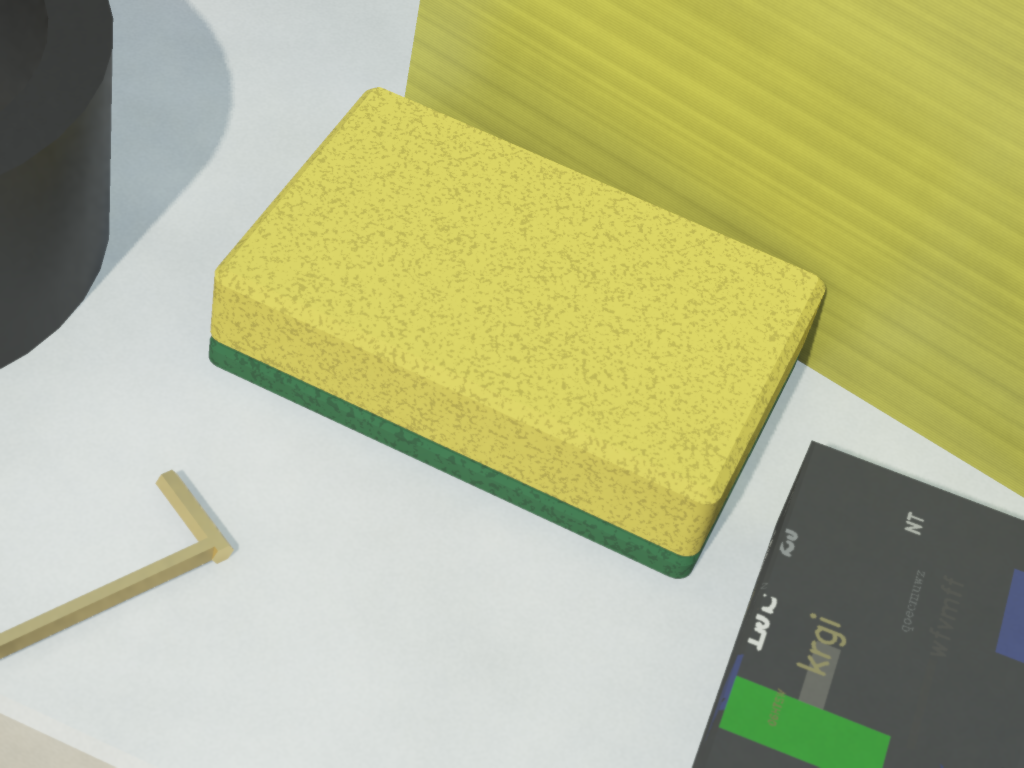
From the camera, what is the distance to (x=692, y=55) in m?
0.38

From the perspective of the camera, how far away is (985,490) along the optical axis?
389 millimetres

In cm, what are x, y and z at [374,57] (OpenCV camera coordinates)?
(-3.0, -7.2, 44.5)

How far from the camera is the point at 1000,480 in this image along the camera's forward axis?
0.39 m

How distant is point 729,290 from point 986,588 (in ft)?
0.25

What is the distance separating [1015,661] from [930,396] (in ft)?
0.24

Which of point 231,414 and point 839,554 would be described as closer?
point 839,554

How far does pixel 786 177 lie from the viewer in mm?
379

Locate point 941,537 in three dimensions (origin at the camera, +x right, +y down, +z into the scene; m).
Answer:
(0.074, 0.026, 0.345)

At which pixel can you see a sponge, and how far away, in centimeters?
(516, 326), 36.3 centimeters

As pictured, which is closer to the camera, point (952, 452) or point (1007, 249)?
point (1007, 249)

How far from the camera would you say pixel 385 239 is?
1.221 ft

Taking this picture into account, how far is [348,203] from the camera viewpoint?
37.7cm

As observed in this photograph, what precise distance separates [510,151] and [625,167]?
0.080 feet

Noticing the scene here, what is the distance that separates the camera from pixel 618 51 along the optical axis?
0.39 meters

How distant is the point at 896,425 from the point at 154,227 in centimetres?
15.2

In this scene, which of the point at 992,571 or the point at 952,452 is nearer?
the point at 992,571

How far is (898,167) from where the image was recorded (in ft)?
1.19
